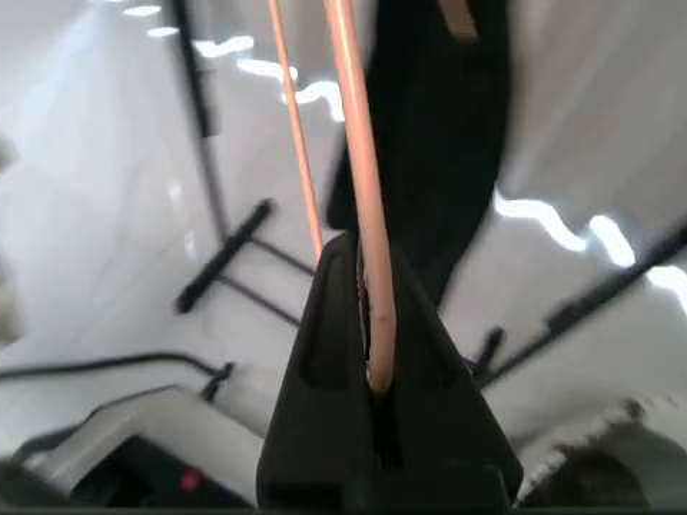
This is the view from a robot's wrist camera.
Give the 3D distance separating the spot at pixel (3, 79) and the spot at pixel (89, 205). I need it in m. 0.597 m
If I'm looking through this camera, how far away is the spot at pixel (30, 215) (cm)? 125.6 cm
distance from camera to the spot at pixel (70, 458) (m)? 0.760 m
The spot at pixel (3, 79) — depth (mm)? 1448 mm
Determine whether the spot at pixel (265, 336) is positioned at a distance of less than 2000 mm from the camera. yes
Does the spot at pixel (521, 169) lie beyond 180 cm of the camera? no
